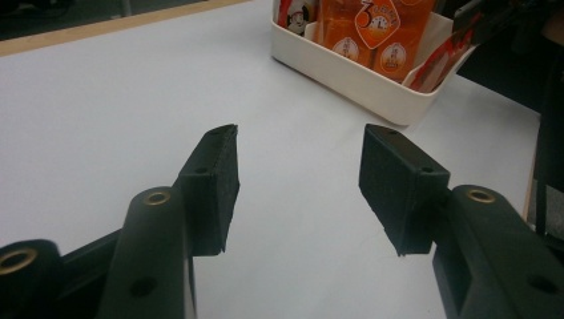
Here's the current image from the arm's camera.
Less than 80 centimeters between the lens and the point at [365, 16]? yes
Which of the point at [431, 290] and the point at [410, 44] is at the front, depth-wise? Closer: the point at [431, 290]
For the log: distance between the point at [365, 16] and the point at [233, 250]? ~29.9 centimeters
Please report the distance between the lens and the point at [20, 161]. Roughly 22.3 centimeters from the viewpoint.
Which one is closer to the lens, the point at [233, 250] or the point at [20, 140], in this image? The point at [233, 250] is closer to the camera.
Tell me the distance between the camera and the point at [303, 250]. The point at [303, 250] sits about 21.4 centimeters away.
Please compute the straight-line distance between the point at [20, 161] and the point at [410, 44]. They're about 42.0 centimeters apart.
